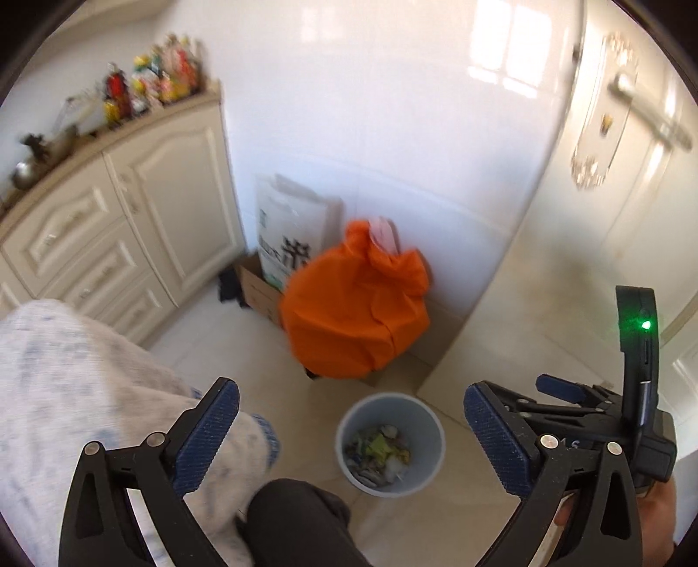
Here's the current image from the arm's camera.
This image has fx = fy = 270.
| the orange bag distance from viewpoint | 63 cm |
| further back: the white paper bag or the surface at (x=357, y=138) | the white paper bag |
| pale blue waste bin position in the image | (x=425, y=469) |
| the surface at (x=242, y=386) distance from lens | 84 cm |
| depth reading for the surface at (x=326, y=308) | 60 cm |
